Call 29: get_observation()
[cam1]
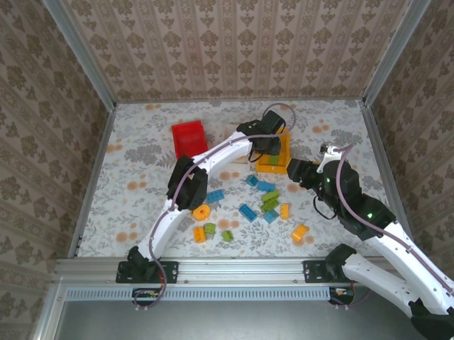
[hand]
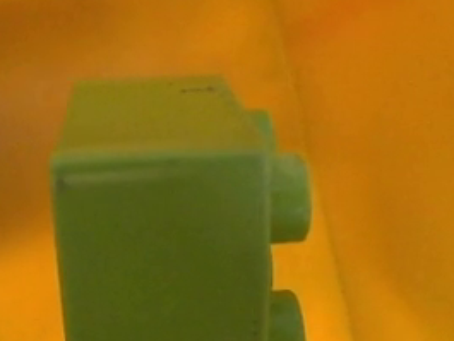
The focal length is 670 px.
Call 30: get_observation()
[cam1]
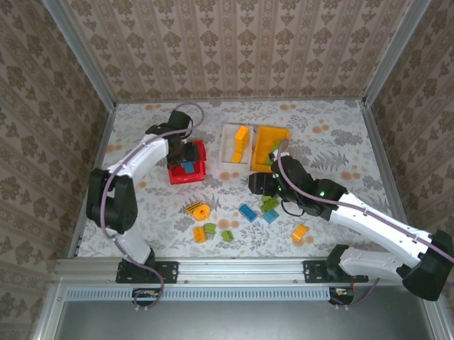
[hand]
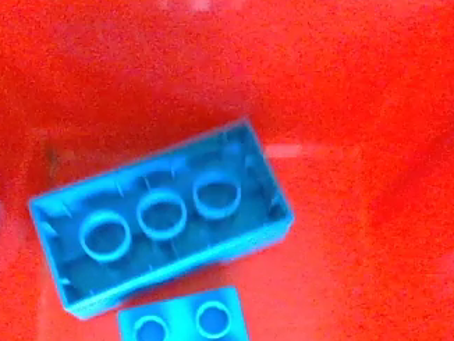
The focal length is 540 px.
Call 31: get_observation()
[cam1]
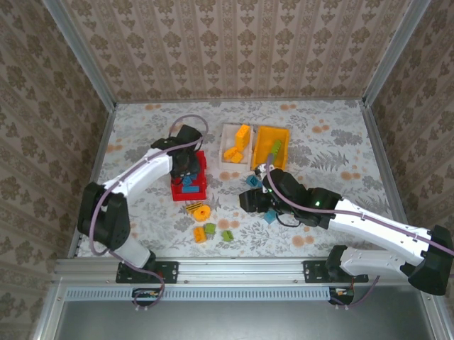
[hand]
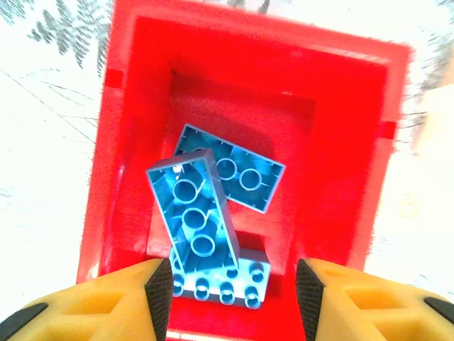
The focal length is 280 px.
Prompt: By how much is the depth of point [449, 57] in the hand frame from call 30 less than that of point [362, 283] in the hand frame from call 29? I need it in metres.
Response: 0.021 meters

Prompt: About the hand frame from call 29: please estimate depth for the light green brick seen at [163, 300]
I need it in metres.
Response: 0.060 meters

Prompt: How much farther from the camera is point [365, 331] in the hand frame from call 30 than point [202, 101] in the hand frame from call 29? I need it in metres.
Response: 0.096 meters

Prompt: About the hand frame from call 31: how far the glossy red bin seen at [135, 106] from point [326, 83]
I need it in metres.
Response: 0.100 meters

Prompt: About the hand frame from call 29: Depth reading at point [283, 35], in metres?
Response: 0.166 meters

